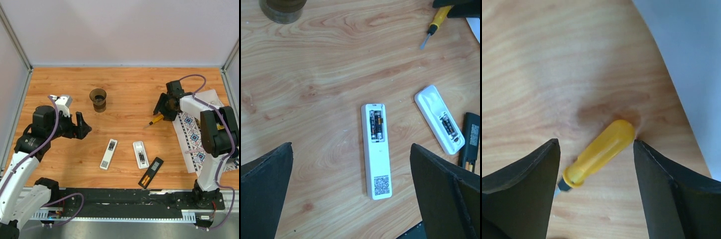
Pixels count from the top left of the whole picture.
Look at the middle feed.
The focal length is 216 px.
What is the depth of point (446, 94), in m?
0.425
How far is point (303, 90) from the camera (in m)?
0.325
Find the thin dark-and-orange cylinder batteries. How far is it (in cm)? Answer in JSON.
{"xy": [377, 124], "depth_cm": 34.1}
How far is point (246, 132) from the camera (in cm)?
29.3
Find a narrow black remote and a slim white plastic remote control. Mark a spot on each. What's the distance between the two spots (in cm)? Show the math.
Narrow black remote: pixel (470, 137), depth ≈ 41.6 cm
Slim white plastic remote control: pixel (376, 149), depth ≈ 33.5 cm
Offset across the image ≈ 19.3 cm
Depth offset = 41.6 - 33.5 = 8.1 cm
Straight-line distance = √(offset across the image² + depth offset²) = √(19.3² + 8.1²) = 20.9 cm
